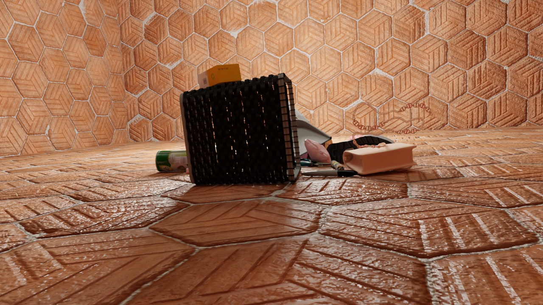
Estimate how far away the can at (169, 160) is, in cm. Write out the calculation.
Endpoints: (155, 161), (187, 160)
Actual span ≈ 9.8 cm
Span in pixels = √((187 - 155)² + (161 - 160)²) = 32 px
Focal length ≈ 390 px
Depth = focal length × actual span / span in pixels = 390 × 9.8 / 32 = 119.4 cm
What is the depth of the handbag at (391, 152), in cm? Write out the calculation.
Endpoints: (345, 166), (430, 109)
Actual span ≈ 25.4 cm
Span in pixels = √((430 - 345)² + (166 - 109)²) = 102 px
Depth = focal length × actual span / span in pixels = 390 × 25.4 / 102 = 97.1 cm
